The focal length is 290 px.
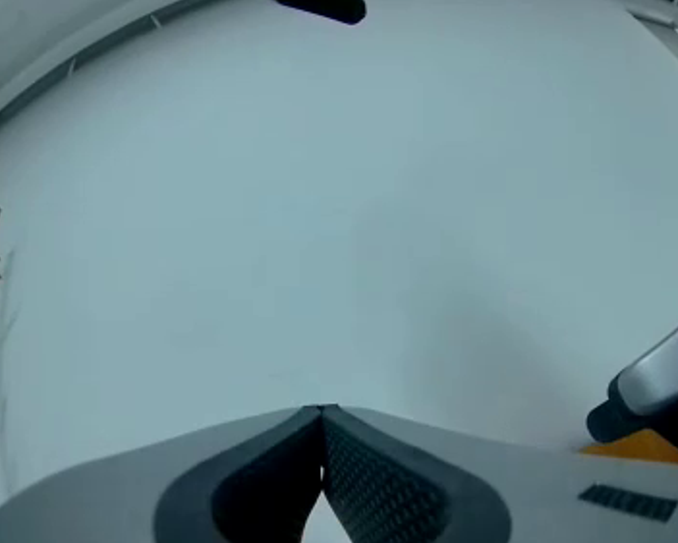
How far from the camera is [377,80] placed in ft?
2.764

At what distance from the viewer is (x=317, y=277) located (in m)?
0.663

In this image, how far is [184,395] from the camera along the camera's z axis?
23.53 inches

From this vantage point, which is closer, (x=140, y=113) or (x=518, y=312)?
(x=518, y=312)

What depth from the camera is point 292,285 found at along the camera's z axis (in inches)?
26.04

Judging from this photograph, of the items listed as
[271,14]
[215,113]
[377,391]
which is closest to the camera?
[377,391]

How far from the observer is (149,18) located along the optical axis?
1.117 meters

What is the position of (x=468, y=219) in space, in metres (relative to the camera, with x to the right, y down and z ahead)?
(0.316, -0.125, 0.675)

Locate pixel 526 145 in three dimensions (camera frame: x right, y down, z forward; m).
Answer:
(0.545, -0.356, 0.725)

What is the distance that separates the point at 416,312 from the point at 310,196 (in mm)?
387

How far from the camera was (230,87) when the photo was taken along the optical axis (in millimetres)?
890

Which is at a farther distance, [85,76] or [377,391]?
[85,76]

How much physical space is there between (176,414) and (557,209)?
1.070 m

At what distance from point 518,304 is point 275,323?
1.801 ft

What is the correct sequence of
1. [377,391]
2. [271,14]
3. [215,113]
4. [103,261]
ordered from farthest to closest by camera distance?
[271,14] > [215,113] > [103,261] > [377,391]

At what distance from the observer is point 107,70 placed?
3.509 ft

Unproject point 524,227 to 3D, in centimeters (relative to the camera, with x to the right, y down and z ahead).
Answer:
(46.0, -10.7, 65.5)

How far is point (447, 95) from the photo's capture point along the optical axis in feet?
2.631

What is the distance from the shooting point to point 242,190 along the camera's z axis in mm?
751

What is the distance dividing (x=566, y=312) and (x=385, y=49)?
3.328 feet

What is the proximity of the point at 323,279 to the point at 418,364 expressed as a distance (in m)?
0.277

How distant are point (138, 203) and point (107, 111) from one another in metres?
0.647

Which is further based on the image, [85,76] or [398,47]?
[85,76]
